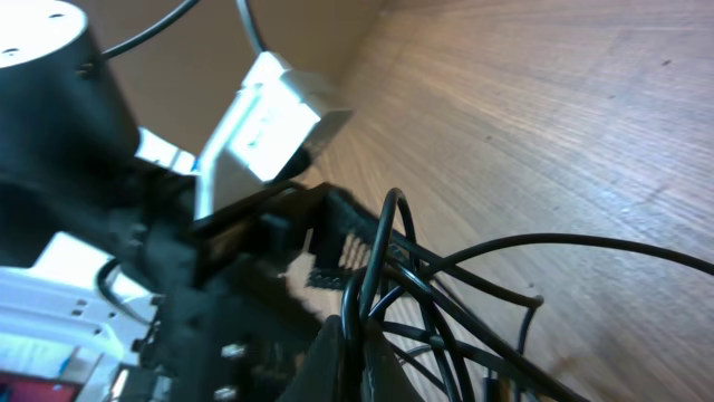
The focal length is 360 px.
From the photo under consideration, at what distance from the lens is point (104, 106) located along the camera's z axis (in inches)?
5.89

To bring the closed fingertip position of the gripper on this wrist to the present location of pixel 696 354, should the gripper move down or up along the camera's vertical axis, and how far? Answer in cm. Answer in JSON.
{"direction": "down", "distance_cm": 3.4}

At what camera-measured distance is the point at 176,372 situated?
4.92 inches

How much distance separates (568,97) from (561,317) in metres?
0.167

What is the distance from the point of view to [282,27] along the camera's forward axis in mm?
766

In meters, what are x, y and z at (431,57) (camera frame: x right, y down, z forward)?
(0.106, -0.194, 0.492)

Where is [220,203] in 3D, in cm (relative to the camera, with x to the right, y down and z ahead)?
(-5.9, 0.2, 16.0)

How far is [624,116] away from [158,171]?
0.929 ft

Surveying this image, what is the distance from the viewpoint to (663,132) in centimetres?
21.1

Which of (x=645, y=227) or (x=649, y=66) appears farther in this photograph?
(x=649, y=66)

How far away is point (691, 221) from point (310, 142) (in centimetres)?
19.5

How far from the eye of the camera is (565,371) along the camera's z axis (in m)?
0.199

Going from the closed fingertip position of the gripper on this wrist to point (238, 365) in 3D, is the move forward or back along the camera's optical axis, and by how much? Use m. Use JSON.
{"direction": "forward", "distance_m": 0.030}

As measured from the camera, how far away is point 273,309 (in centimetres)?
11.8

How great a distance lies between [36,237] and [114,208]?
54mm

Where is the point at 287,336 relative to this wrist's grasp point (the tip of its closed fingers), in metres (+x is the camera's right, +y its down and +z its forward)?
(-0.021, 0.009, 0.022)

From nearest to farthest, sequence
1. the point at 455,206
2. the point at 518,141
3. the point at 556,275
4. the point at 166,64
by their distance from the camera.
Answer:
the point at 556,275
the point at 518,141
the point at 455,206
the point at 166,64

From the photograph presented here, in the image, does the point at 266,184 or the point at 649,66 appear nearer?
the point at 266,184

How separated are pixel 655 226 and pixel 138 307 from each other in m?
0.426

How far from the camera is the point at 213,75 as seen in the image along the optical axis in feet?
2.564

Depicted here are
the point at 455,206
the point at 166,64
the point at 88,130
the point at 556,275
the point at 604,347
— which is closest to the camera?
the point at 88,130

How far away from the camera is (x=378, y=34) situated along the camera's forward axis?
0.724 metres

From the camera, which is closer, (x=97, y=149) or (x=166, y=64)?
(x=97, y=149)

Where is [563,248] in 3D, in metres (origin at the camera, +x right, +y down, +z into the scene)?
(0.135, 0.031, 0.230)

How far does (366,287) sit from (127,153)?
134mm

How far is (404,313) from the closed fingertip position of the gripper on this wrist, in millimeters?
242

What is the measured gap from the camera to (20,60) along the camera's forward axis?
0.122 m
